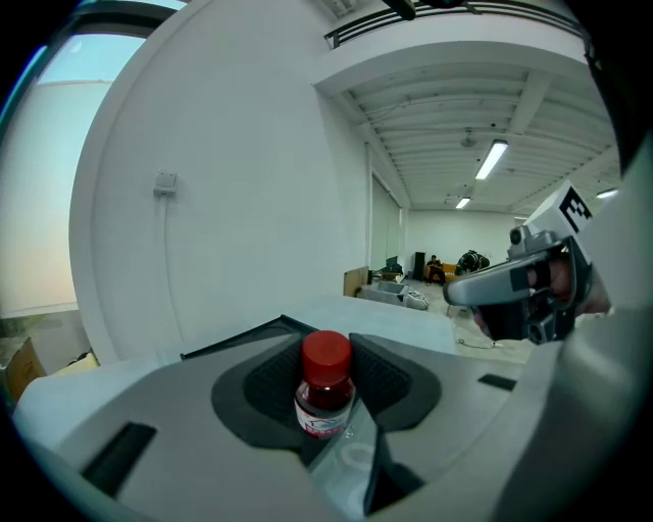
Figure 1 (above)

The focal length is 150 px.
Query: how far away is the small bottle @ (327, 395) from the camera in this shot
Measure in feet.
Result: 0.3
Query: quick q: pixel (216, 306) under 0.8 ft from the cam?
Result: no
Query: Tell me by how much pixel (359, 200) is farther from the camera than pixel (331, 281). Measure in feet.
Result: 1.2
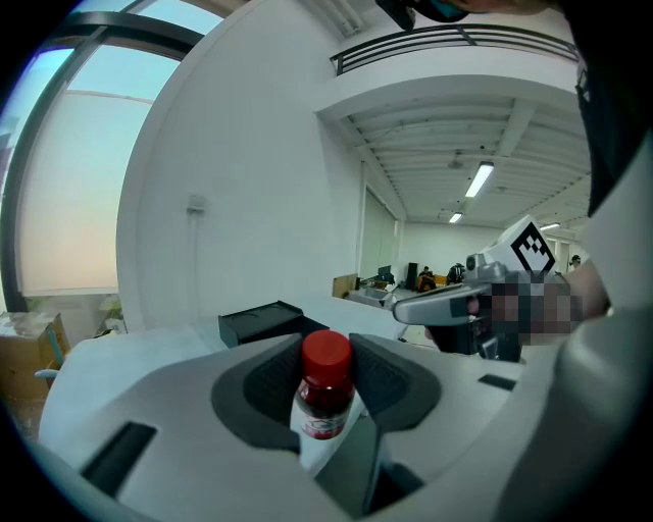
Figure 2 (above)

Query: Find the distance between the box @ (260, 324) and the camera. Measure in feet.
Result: 1.3
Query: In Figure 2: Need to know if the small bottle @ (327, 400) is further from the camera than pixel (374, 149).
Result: no
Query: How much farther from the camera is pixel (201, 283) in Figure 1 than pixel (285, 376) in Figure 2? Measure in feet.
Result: 1.4
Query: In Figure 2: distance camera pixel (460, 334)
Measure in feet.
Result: 0.5
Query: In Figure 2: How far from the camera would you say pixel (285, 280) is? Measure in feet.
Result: 3.7
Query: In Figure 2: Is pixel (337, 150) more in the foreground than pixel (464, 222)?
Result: yes
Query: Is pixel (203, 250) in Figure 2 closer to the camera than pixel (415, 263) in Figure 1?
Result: yes
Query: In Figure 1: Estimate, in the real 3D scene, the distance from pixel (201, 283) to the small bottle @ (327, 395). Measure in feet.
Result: 2.1
